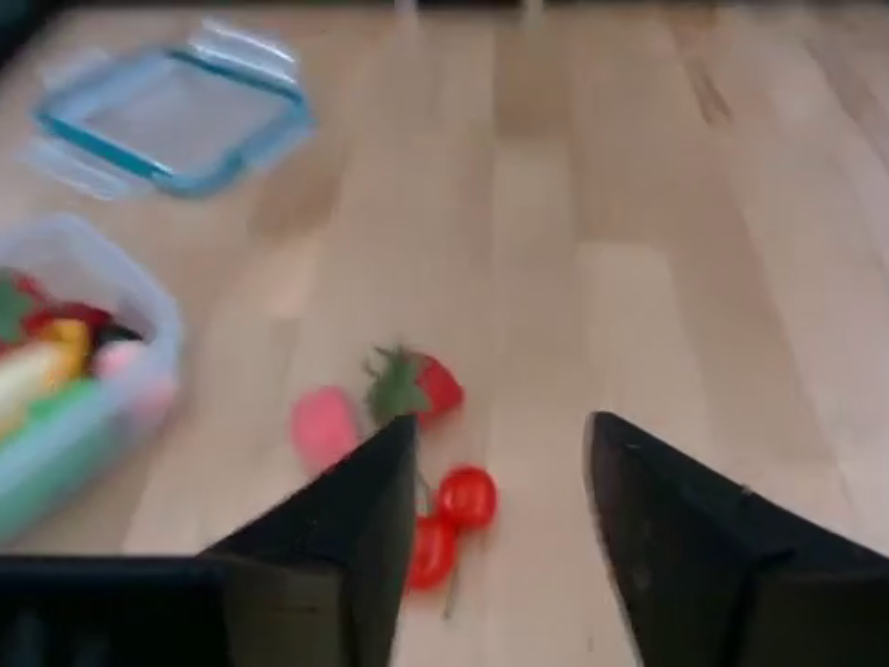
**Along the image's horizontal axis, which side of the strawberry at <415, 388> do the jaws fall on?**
right

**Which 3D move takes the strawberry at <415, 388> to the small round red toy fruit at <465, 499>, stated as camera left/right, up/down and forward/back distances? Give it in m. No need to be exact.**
0.02 m to the right, 0.04 m down and 0.02 m back

